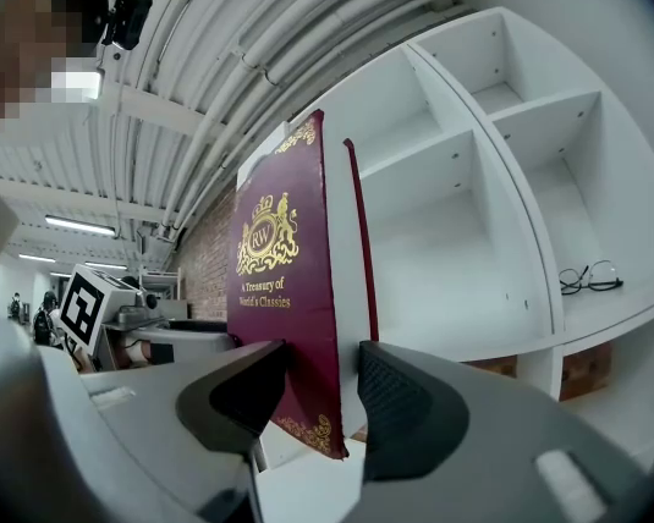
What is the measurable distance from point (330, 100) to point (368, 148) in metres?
0.206

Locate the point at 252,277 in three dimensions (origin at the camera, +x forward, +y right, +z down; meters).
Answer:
(0.137, -0.057, 0.013)

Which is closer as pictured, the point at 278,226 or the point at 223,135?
the point at 278,226

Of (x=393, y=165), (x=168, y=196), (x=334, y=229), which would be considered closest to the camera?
(x=334, y=229)

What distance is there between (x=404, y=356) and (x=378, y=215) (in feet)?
1.506

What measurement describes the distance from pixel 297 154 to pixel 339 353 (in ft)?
0.435

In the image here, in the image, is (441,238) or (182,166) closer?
(441,238)

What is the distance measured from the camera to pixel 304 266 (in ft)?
0.358

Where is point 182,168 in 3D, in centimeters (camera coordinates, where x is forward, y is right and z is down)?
(120.3, -120.6, -77.3)

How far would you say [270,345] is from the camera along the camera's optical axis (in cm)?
10.0

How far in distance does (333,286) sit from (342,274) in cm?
1.1

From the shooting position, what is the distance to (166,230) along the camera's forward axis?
2.255 metres

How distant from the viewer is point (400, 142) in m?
0.493

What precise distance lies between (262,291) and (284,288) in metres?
0.023

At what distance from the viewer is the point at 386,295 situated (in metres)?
0.510

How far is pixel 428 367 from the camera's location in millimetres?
67

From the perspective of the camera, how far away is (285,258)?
0.117 metres

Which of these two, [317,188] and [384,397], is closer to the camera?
[384,397]

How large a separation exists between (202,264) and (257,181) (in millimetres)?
2092

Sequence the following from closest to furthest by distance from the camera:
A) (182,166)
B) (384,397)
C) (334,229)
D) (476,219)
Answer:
1. (384,397)
2. (334,229)
3. (476,219)
4. (182,166)

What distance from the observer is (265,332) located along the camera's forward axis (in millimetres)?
125

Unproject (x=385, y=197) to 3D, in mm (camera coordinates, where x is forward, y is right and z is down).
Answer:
(396, 134, -146)

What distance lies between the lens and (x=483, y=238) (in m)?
0.364
